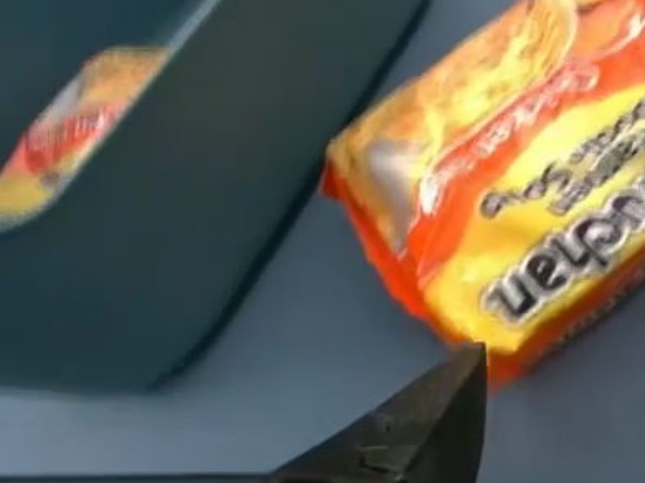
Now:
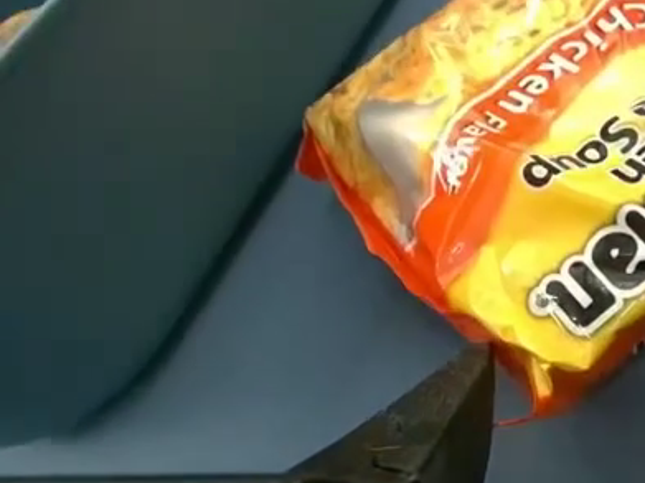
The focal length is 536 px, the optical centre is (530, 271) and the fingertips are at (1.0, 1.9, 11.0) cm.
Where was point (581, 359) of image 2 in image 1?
[511, 345]
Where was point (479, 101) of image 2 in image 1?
[457, 144]
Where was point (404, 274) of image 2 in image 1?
[393, 279]
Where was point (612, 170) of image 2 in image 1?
[546, 206]
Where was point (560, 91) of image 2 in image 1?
[517, 139]
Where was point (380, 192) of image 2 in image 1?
[382, 213]
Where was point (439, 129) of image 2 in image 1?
[426, 165]
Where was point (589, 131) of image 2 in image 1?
[534, 174]
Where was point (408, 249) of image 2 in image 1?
[398, 260]
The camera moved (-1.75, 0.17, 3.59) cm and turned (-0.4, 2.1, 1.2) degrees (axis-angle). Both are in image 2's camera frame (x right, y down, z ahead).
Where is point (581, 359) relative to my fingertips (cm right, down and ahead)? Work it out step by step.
In image 1: (511, 345)
Lens distortion: small
Corrected for the turn = (511, 345) rotated by (0.4, -2.1, -1.2) degrees = (493, 342)
Disparity in x = 493 - 581 = -88 px
Pixels from centre = 493 - 530 = -37 px
Depth = (focal length * move right - pixels from centre * move ahead) / disparity = (536 * (-1.75) - (-37) * 3.59) / (-88) = (-938 - (-132.83)) / (-88) = -805.17 / (-88) = 9.1 cm
Right of the camera = (x - centre x) * depth / focal length = (581 - 530) * 9.1 / 536 = 0.9 cm
Down from the camera = (y - centre y) * depth / focal length = (359 - 271) * 9.1 / 536 = 1.5 cm
Offset = (right, down, depth) - fingertips = (0.9, 1.5, 9.1) - (1.0, 1.9, 11.0) = (-0.1, -0.4, -1.9) cm
Between the fingers? yes
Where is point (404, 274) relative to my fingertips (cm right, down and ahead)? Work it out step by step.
In image 1: (393, 279)
Lens distortion: small
Corrected for the turn = (393, 279) rotated by (0.4, -2.1, -1.2) degrees = (372, 278)
Disparity in x = 372 - 404 = -32 px
Pixels from centre = 372 - 530 = -158 px
Depth = (focal length * move right - pixels from centre * move ahead) / disparity = (536 * (-1.75) - (-158) * 3.59) / (-32) = (-938 - (-567.22)) / (-32) = -370.78 / (-32) = 11.6 cm
Right of the camera = (x - centre x) * depth / focal length = (404 - 530) * 11.6 / 536 = -2.7 cm
Down from the camera = (y - centre y) * depth / focal length = (274 - 271) * 11.6 / 536 = 0.1 cm
Offset = (right, down, depth) - fingertips = (-2.7, 0.1, 11.6) - (1.0, 1.9, 11.0) = (-3.7, -1.8, 0.6) cm
Between the fingers? maybe
